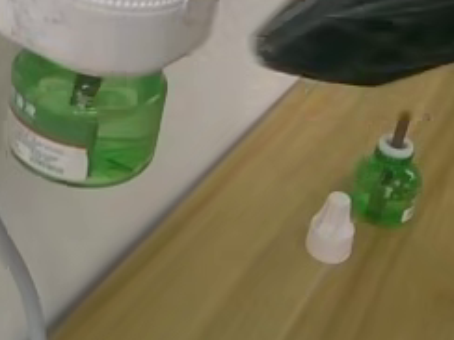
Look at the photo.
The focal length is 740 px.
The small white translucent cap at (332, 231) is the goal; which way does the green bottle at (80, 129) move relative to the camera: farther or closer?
farther
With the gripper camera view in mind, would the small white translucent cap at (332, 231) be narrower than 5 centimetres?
yep
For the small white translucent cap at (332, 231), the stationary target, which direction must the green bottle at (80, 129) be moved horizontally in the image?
right
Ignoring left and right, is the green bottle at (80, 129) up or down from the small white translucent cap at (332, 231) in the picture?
up
